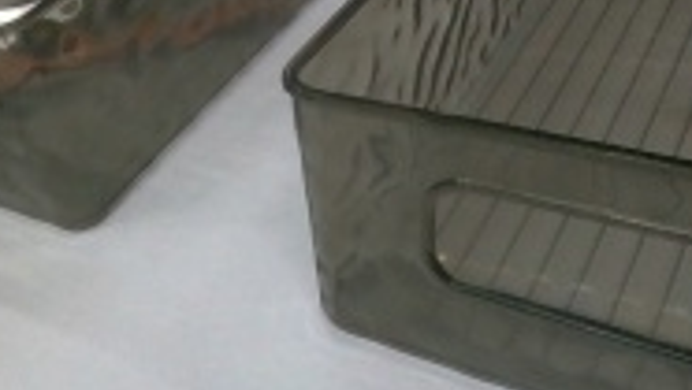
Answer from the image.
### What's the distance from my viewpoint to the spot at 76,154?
Maybe 9.7 inches.

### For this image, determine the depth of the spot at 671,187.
Approximately 5.8 inches.

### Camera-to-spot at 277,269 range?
About 9.5 inches from the camera.

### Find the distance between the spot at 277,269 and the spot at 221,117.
I get 3.4 inches.

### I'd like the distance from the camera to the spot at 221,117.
That's 12.0 inches.

